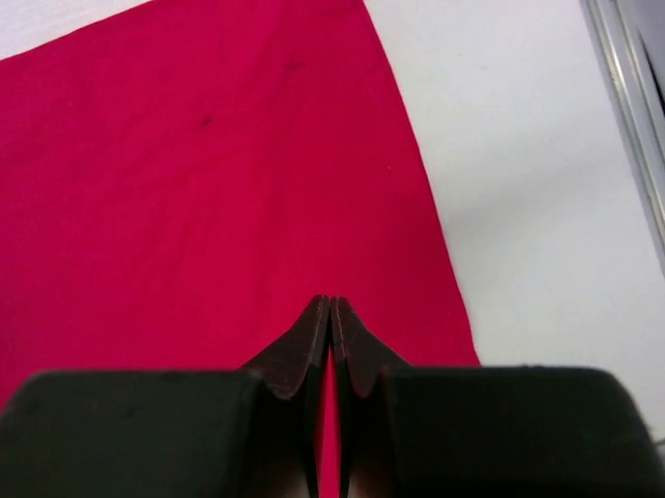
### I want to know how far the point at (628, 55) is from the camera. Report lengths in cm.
32.4 cm, roughly.

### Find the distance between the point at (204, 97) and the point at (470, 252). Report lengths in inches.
The distance is about 9.6 in.

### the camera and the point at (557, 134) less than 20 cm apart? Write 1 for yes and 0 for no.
0

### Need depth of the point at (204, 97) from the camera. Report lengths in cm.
Around 31.5 cm.

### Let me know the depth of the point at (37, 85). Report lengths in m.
Close to 0.311 m.

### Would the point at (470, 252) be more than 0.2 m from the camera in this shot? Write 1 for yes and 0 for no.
1

